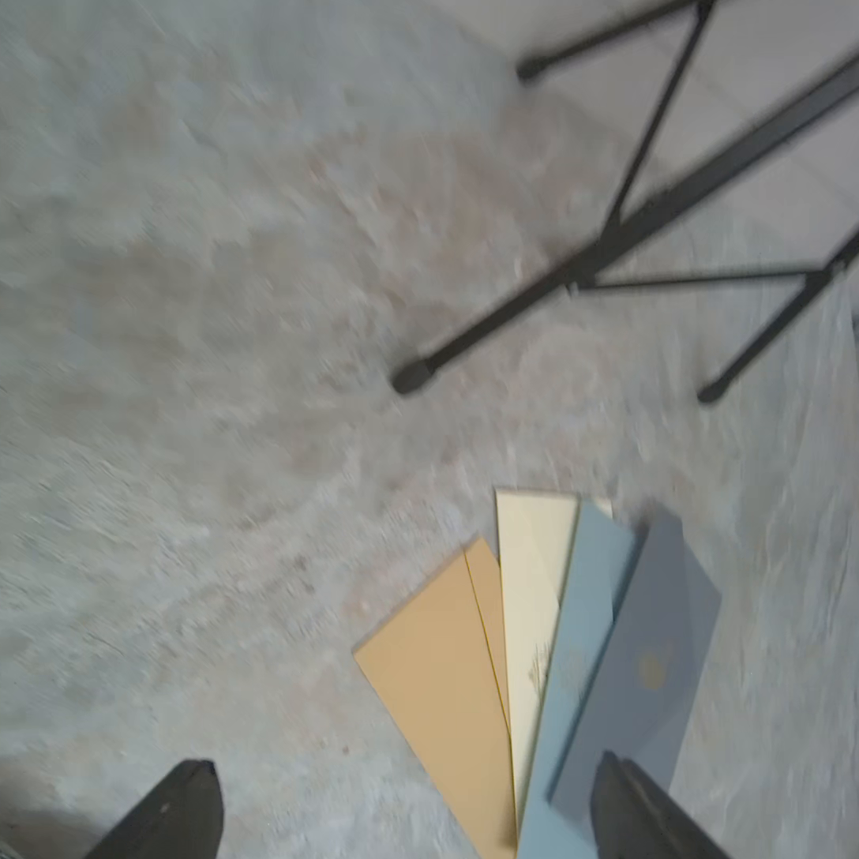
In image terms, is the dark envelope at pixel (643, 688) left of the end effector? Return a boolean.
False
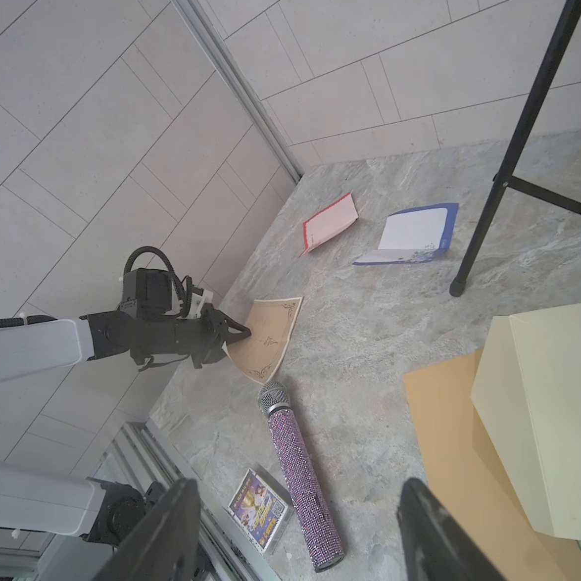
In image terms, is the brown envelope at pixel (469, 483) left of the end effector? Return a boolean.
False
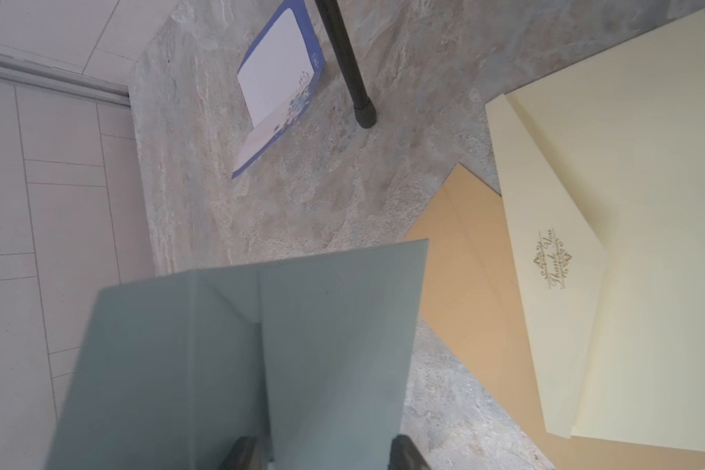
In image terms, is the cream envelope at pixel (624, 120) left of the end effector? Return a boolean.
False
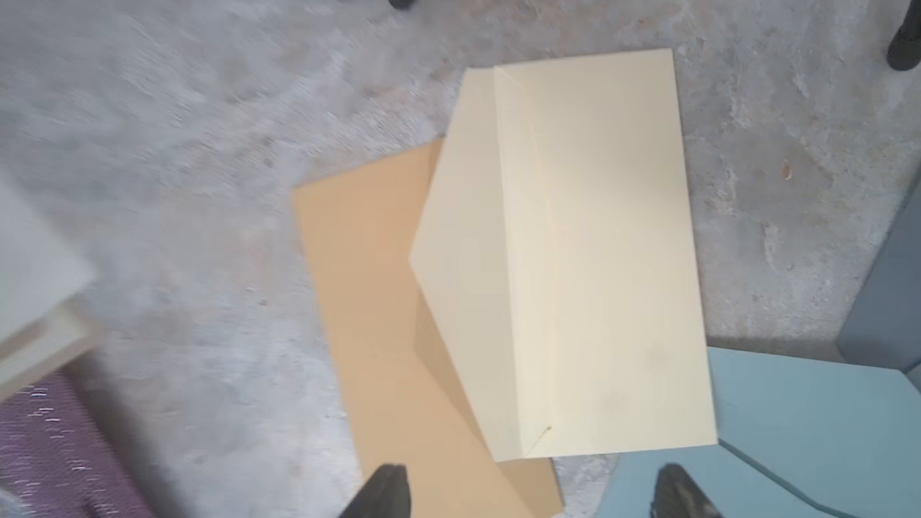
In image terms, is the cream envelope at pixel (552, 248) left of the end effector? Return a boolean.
False
